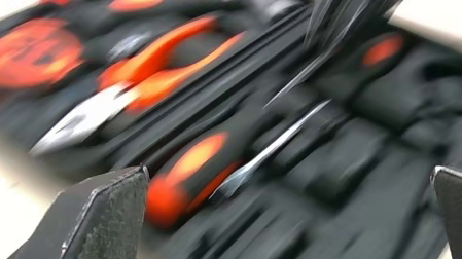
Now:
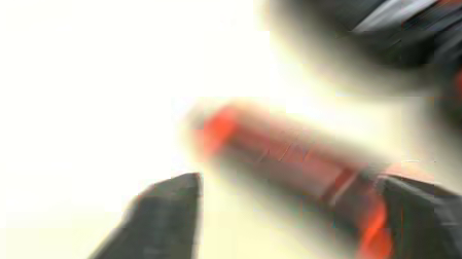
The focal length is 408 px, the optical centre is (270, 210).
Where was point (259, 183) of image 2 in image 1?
out of view
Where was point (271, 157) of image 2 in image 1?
out of view
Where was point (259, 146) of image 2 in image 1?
out of view
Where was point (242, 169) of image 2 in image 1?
out of view
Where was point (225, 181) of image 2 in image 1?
out of view
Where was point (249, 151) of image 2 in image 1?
out of view
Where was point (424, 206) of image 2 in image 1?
on the gripper
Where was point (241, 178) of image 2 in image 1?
out of view
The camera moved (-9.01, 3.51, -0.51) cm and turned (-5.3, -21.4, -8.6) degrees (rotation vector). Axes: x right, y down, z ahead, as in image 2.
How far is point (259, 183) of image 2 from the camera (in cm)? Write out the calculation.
Same point in image 1: out of view, so can't triangulate
Depth by eye ≈ 21.1 cm
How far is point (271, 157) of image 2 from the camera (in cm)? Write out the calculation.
Same point in image 1: out of view, so can't triangulate
Depth by eye ≈ 21.0 cm
